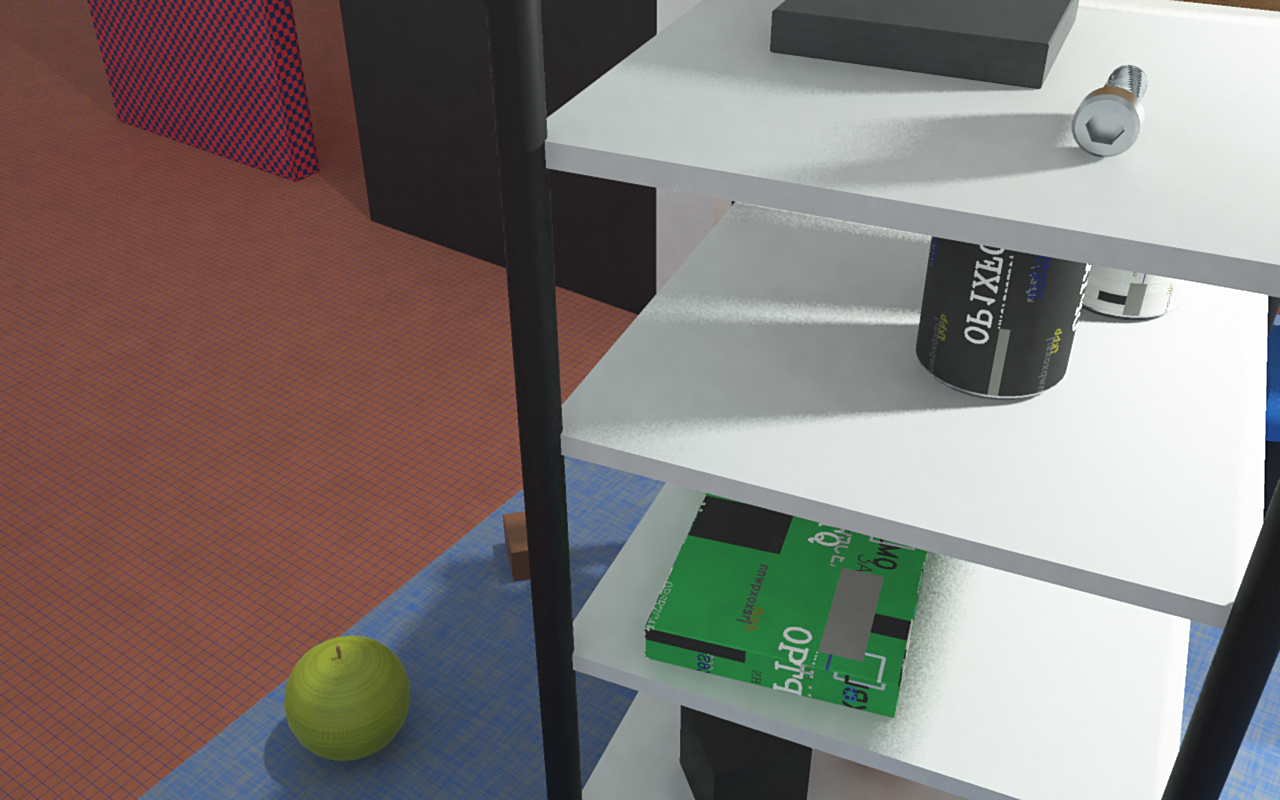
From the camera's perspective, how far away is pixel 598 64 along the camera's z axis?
2.24 meters

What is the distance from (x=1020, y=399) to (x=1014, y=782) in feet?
0.60

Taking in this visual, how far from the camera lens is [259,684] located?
5.496 feet

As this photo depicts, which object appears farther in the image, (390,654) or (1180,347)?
(390,654)

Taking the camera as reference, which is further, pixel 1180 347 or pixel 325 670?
pixel 325 670

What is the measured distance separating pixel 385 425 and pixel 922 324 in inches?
66.51

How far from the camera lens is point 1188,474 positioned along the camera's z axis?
21.22 inches

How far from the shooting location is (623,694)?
2.723 feet

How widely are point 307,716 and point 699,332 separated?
13.60 inches

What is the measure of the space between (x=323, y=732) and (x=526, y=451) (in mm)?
290

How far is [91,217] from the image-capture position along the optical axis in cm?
288.5

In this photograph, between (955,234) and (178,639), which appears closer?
(955,234)

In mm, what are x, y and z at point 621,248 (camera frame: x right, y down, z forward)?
(-37, -303, 2429)

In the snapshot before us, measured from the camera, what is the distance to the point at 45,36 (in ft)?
13.14

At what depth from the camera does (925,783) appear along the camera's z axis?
0.59 metres

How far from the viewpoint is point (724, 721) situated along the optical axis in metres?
0.72

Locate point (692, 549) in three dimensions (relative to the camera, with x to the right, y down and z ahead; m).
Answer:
(0.029, 0.084, 0.681)
